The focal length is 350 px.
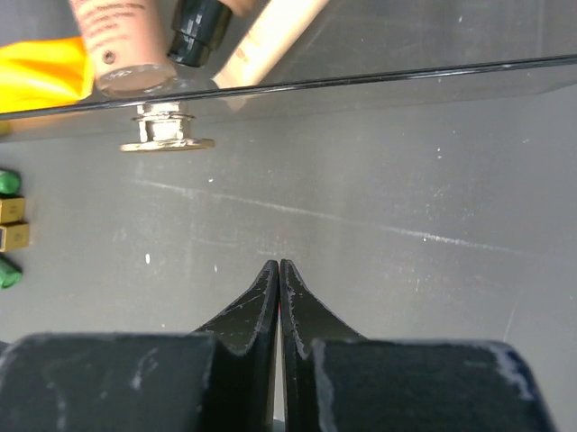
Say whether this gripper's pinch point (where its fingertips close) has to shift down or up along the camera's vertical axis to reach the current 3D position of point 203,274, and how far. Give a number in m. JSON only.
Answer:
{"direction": "down", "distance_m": 0.026}

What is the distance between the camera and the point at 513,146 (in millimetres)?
234

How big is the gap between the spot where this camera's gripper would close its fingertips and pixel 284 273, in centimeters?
2.5

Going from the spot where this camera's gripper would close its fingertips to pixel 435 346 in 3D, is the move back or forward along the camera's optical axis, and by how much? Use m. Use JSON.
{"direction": "back", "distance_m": 0.115}

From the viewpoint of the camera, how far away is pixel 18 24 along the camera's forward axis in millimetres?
292

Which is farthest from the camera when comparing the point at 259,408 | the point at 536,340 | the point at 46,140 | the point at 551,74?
the point at 46,140

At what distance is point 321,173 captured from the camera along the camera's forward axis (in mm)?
262

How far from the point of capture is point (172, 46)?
0.16 meters

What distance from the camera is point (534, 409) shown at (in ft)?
0.10

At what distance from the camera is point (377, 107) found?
0.25m

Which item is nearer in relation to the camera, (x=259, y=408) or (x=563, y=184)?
(x=259, y=408)

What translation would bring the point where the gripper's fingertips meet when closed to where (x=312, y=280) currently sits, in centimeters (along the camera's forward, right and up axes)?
(12.7, 2.2, -2.8)

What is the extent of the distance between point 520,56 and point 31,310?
0.46 meters

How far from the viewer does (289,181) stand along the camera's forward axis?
26.7 centimetres

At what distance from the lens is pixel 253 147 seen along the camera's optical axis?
269 mm

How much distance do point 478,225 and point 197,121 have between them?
22.1 centimetres

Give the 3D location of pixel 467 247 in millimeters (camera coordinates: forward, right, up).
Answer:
(250, 127, -21)

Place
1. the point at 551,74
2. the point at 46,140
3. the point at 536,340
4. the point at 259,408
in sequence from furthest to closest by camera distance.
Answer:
the point at 46,140 → the point at 536,340 → the point at 551,74 → the point at 259,408

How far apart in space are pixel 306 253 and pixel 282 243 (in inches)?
0.78

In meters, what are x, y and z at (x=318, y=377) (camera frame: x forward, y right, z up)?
(0.033, 0.003, -0.015)

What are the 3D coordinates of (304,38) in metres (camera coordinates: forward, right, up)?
(0.249, 0.011, 0.129)

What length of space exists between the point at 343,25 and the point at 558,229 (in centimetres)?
20.2

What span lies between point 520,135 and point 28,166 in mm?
394

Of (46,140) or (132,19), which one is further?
(46,140)

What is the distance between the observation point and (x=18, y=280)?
1.081 feet

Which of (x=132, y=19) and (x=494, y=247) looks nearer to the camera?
(x=132, y=19)

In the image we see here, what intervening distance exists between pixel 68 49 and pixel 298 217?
0.17m
